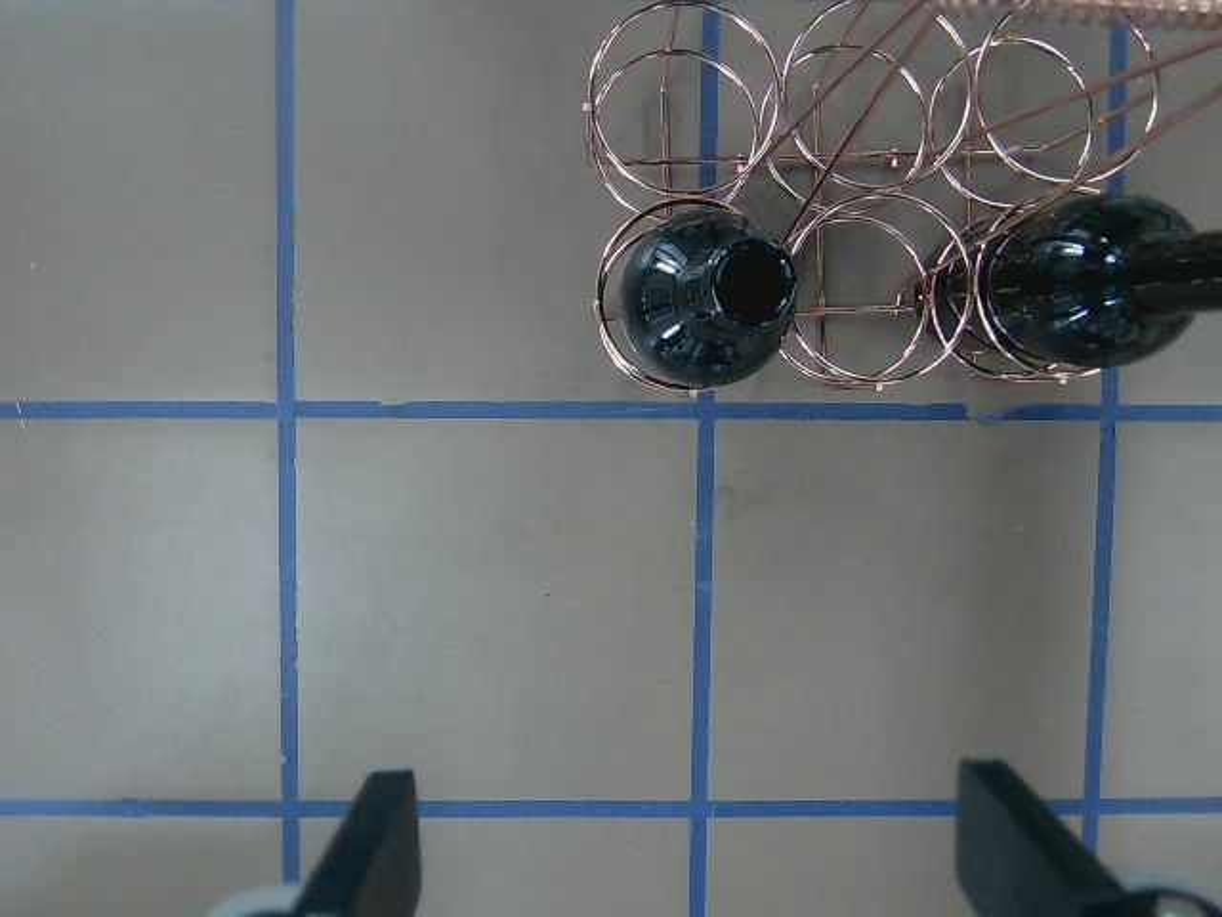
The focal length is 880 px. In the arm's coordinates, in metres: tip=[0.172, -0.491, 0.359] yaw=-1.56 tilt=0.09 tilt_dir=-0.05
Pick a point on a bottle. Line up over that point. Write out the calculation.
Bottle: at (707, 287)
Going straight down, the gripper lands at: (635, 554)
Gap right in the image ~ 0.018 m
Gap up in the image ~ 0.110 m
Image right, in the arm's axes = (cos(yaw), sin(yaw)) = (cos(-1.56), sin(-1.56)) = (0.011, -1.000)
Image up, in the arm's axes = (-sin(yaw), cos(yaw)) = (1.000, 0.011)
Move = gap right * image right + gap up * image up = 0.018 * (0.011, -1.000) + 0.110 * (1.000, 0.011) = (0.110, -0.017) m
New position = tip + move = (0.172, -0.491) + (0.110, -0.017) = (0.282, -0.508) m
Length of the move = sqrt(0.110**2 + (-0.017)**2) = 0.111 m
Lined up already (within 0.02 m)? 0.111 >= 0.02, so no
